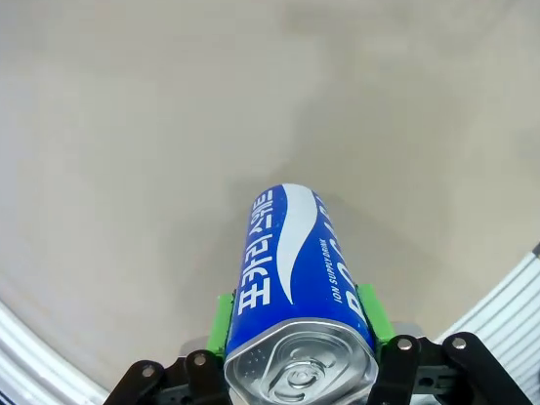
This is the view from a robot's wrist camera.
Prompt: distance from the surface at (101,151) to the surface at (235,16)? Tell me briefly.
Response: Somewhere around 14.7 centimetres.

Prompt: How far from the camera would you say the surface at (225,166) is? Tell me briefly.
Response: 25.2 centimetres from the camera.

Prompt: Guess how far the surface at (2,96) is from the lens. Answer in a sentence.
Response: The depth is 25.4 centimetres.

